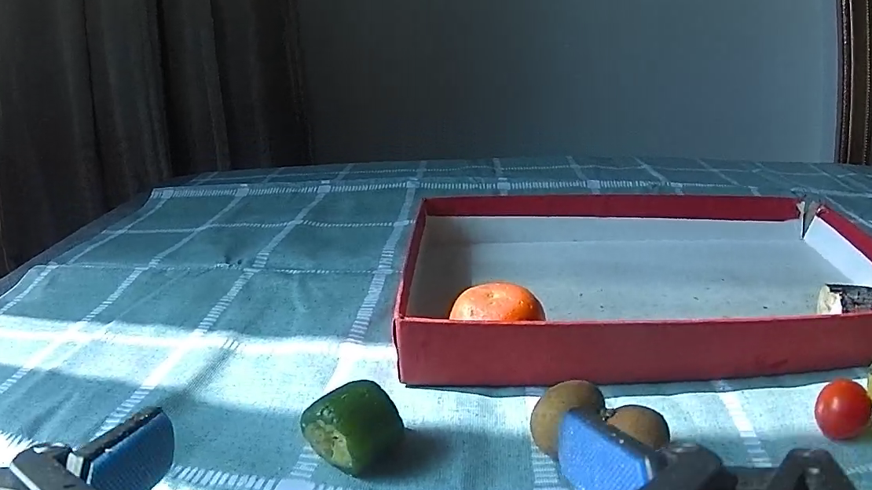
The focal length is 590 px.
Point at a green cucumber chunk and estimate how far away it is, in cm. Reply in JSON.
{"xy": [353, 426], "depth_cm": 20.1}
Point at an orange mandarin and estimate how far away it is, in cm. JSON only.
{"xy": [495, 302], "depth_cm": 25.8}
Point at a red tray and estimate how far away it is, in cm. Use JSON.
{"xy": [657, 349], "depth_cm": 23.1}
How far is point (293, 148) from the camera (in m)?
1.40
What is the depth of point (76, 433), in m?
0.23
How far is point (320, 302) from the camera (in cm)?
34.8
